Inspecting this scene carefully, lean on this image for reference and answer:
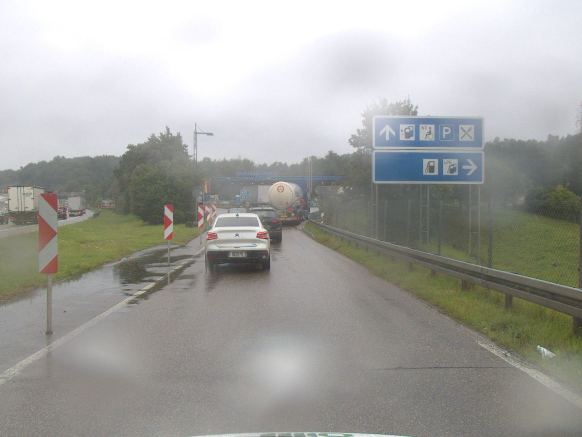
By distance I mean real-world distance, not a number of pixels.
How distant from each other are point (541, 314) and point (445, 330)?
5.58ft

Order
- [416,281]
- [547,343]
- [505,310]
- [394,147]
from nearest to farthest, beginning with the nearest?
[547,343]
[505,310]
[416,281]
[394,147]

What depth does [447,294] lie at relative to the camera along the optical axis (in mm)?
10912

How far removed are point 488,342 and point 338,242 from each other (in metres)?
19.2

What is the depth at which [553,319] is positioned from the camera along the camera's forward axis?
8356 millimetres

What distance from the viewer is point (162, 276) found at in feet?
56.9

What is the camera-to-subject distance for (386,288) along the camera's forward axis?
39.4 ft

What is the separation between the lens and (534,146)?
23.2 meters

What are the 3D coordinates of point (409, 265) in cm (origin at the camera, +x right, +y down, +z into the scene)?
(313, 118, 1566)

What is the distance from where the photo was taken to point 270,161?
45.3 m

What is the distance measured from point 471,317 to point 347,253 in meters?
12.5

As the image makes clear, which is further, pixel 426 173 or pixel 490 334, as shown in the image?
pixel 426 173

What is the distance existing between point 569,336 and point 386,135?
1699cm

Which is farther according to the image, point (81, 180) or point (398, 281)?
point (398, 281)

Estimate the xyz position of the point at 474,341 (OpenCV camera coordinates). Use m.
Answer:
(2.21, 1.42, 7.18)

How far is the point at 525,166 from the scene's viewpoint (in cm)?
2321

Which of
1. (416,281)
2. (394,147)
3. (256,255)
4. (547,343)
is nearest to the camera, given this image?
(547,343)

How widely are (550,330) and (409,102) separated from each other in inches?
1503

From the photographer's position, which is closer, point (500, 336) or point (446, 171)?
point (500, 336)

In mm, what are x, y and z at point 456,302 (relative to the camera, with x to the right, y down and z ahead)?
(2808, 1357, 10054)

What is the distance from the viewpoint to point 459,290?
11220 mm

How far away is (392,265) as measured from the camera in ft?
52.0

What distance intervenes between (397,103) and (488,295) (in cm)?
3632
